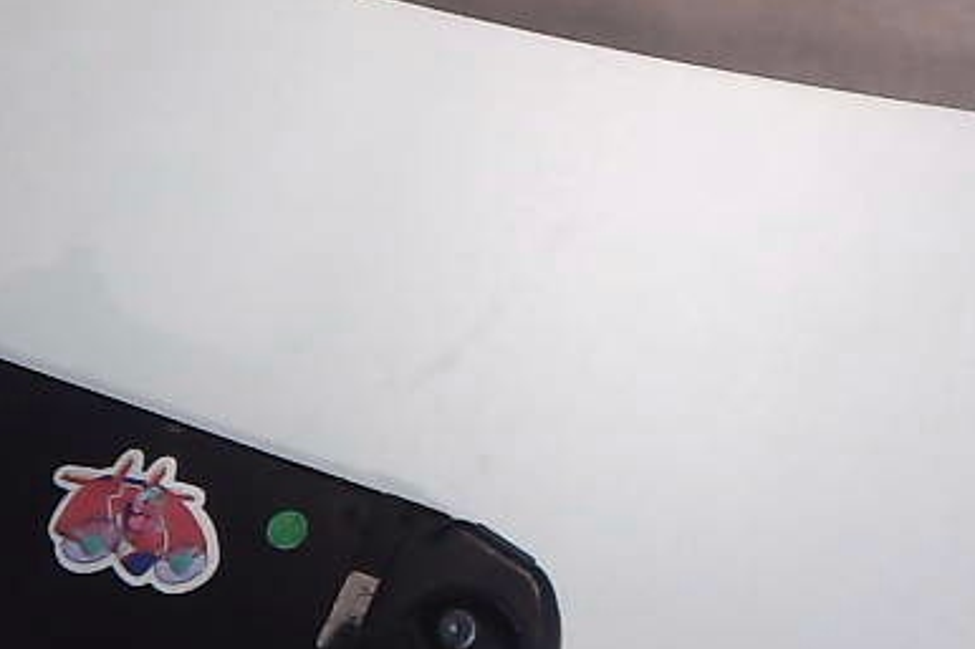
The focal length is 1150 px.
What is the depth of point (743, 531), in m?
0.298
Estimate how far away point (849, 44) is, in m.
1.231
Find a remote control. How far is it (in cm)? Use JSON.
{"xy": [97, 599], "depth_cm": 26.7}
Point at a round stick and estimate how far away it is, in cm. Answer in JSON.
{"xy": [455, 637], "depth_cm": 24.3}
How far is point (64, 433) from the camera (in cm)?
29.3
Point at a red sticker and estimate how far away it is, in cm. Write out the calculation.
Location: (135, 523)
Edge pixels: (55, 512), (216, 529)
Span in the image = √((216 - 55)² + (529 - 512)²) = 162 px
True span ≈ 4.0 cm
Distance from the camera = focal length · true span / span in the image = 1150 · 4.0 / 162 = 28.4 cm
